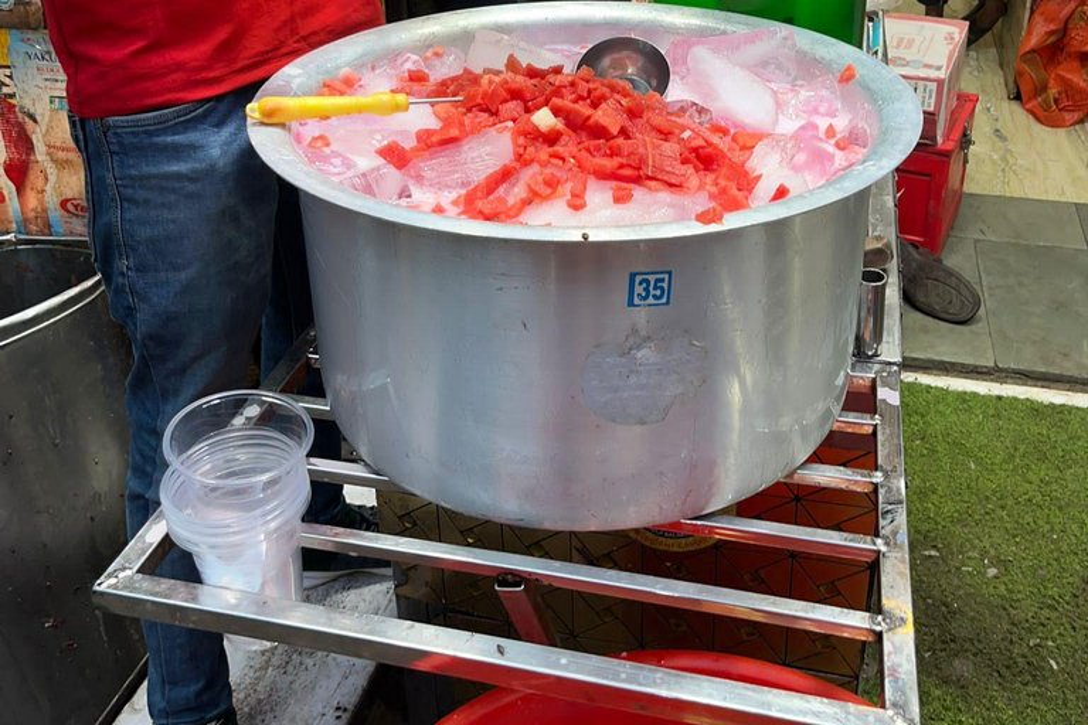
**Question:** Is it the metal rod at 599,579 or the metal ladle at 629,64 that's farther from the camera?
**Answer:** the metal ladle

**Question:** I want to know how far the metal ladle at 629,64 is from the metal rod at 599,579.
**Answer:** approx. 18.3 in

